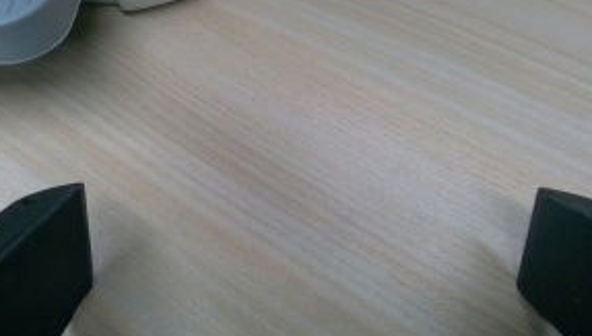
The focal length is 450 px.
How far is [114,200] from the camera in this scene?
0.10 metres

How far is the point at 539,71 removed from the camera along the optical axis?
12.9cm

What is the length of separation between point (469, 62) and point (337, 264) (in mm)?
70

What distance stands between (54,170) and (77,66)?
32mm

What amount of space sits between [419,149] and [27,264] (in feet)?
0.29

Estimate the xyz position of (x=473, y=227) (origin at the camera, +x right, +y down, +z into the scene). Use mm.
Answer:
(40, 14, 107)

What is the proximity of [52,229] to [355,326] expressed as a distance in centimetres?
6.2

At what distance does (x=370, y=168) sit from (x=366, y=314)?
0.115 ft

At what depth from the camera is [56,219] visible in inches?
2.66

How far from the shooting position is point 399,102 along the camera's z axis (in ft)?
0.40

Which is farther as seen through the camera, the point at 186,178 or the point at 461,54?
the point at 461,54

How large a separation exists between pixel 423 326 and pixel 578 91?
0.08m

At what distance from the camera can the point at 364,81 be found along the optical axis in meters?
0.12

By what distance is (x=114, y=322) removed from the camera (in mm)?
91

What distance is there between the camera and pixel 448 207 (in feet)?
0.36

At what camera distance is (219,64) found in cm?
12.3

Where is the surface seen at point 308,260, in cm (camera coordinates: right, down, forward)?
(0.3, 2.1, 10.0)

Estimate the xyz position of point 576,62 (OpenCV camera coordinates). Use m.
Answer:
(0.078, -0.029, 0.131)

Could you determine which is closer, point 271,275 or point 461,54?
point 271,275

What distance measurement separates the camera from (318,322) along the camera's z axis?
0.09m
